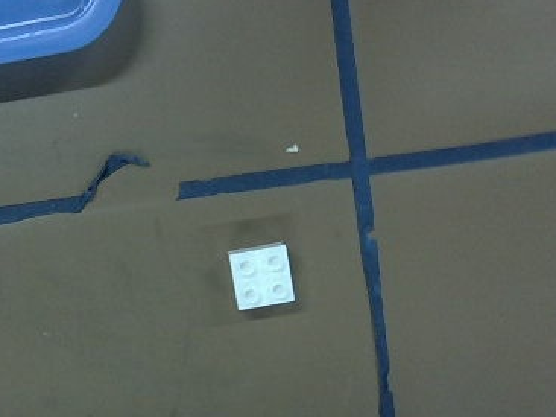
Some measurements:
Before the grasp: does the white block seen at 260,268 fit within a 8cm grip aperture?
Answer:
Yes
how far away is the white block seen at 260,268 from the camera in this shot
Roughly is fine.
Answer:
About 38cm
